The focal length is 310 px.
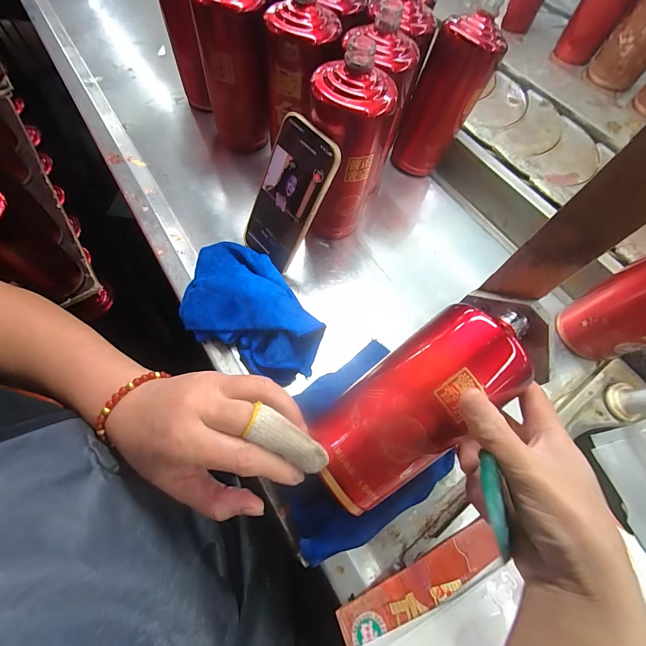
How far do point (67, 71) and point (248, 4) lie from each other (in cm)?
38.5

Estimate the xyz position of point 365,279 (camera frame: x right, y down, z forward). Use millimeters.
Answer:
(57, -58, 416)

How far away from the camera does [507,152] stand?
0.474m

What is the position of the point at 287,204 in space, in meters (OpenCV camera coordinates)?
(-0.039, -0.130, 0.341)

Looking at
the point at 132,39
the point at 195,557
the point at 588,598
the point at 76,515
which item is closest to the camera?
the point at 588,598

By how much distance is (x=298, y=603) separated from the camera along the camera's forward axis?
0.325 metres

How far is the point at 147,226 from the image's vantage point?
393 mm

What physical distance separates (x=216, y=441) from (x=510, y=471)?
17.4 cm

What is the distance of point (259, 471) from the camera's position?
0.189m

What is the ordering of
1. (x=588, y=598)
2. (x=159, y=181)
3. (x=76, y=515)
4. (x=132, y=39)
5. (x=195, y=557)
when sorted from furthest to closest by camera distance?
(x=132, y=39) > (x=159, y=181) > (x=195, y=557) > (x=76, y=515) > (x=588, y=598)

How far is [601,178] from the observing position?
7.12 inches

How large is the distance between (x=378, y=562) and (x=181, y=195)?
1.582ft

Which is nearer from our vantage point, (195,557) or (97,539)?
(97,539)

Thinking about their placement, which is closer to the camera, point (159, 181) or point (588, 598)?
point (588, 598)

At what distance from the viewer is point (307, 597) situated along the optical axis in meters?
0.327

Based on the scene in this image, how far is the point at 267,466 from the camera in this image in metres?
0.191

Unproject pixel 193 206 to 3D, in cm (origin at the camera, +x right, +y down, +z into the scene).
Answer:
(-17.7, -15.9, 42.5)

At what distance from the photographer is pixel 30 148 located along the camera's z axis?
642 millimetres

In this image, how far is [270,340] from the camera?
0.318 metres

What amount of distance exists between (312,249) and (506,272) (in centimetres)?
23.6

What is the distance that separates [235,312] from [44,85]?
159.7 centimetres

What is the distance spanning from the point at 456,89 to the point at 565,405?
0.401 m

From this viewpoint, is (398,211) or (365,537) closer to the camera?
(365,537)
